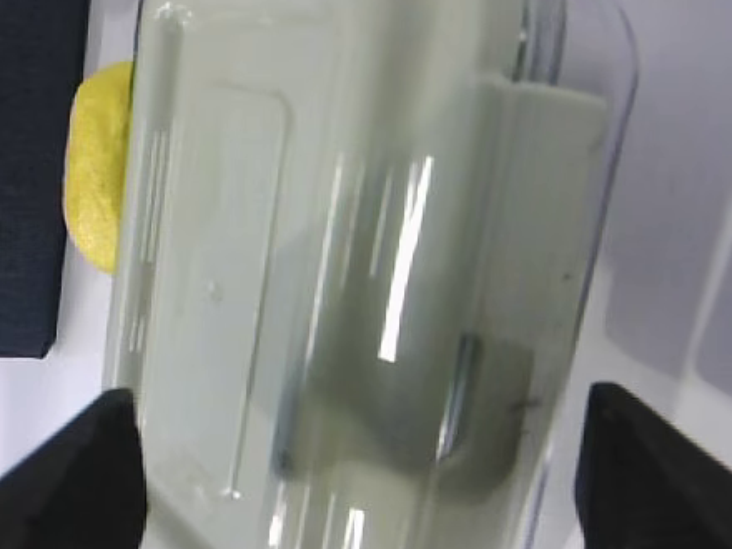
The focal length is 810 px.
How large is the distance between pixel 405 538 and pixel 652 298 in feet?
0.194

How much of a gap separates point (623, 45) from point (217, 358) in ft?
0.291

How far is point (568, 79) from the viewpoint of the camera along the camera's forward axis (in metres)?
0.113

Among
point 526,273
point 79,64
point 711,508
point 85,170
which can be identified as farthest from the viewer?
point 79,64

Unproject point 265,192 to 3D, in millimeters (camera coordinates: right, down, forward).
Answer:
(-16, -13, 130)

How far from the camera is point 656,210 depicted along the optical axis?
139mm

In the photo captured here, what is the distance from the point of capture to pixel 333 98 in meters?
0.115

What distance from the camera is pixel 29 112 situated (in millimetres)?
335

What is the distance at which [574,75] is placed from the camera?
0.380 ft

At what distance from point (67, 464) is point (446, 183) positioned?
5.7 cm

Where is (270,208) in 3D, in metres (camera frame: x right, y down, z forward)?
(-0.015, -0.010, 0.129)

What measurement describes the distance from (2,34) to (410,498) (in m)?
0.282

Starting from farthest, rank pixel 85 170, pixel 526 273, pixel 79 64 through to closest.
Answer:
pixel 79 64 > pixel 85 170 > pixel 526 273

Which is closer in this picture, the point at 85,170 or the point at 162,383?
the point at 162,383

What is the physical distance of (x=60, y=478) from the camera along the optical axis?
0.092 m

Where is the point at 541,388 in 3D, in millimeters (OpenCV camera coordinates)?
(25, 16, 118)

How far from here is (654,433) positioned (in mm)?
102

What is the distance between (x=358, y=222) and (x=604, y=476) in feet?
0.156

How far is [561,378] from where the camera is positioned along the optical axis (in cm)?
12.4

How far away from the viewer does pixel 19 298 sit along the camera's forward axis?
35.7 centimetres

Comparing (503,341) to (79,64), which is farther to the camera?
(79,64)

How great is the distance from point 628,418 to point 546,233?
0.026 metres

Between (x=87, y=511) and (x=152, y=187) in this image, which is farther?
(x=152, y=187)
